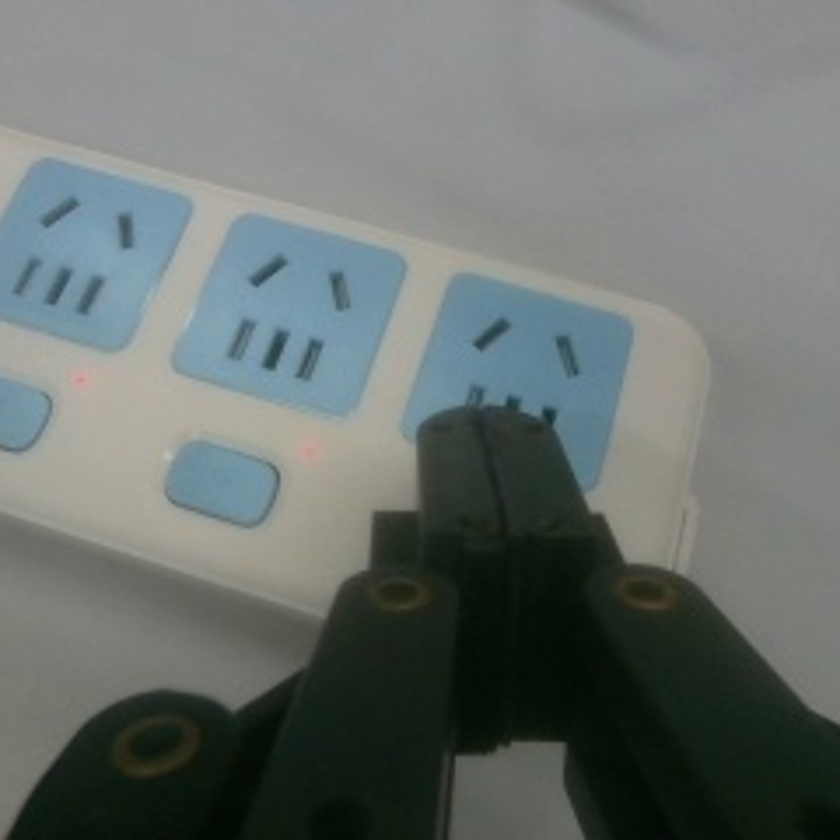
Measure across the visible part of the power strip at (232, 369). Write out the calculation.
Real size ≈ 6.9 cm
Edge pixels: (178, 567), (279, 203)
Size in pixels = √((279 − 178)² + (567 − 203)²) = 378 px
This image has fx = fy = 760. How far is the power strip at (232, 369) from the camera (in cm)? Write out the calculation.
Distance from the camera = focal length × real size ÷ size in pixels = 760 × 6.9 ÷ 378 = 13.9 cm
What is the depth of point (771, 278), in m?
0.175
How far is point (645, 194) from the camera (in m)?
0.182
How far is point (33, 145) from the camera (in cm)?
14.8
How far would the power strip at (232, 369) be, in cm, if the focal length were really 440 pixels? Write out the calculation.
Distance from the camera = focal length × real size ÷ size in pixels = 440 × 6.9 ÷ 378 = 8.0 cm
